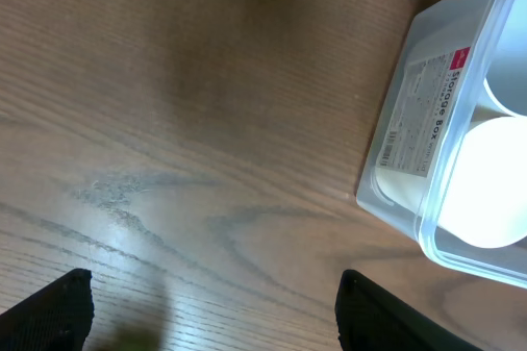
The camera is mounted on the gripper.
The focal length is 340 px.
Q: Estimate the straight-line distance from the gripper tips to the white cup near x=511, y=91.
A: approx 23.2 cm
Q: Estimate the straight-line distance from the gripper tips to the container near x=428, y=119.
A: approx 17.9 cm
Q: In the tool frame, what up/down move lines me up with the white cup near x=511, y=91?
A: 2.5 cm up
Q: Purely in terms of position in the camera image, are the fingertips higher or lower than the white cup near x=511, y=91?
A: lower
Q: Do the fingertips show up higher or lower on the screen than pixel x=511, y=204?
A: lower
